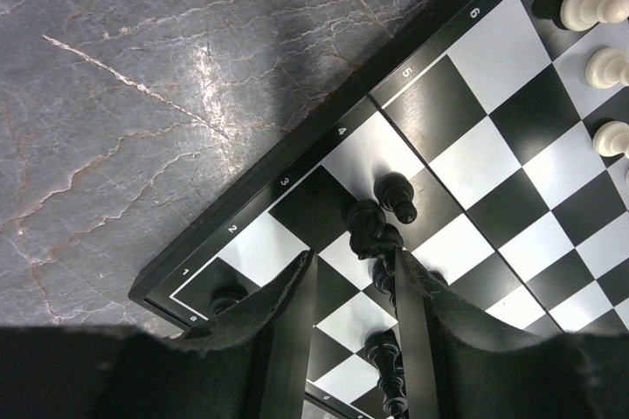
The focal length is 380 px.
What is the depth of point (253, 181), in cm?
15.7
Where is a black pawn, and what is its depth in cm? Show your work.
Position in the image: (393, 188)
Edge pixels: (383, 207), (413, 190)
Apparent size = √((413 - 383)² + (207 - 190)²) = 34 px
Physical size ≈ 1.5 cm
Depth = focal length × physical size / apparent size = 380 × 1.5 / 34 = 16.8 cm
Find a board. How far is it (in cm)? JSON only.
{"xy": [480, 115], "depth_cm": 15.6}
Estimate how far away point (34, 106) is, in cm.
14.4
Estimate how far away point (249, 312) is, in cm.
8.4
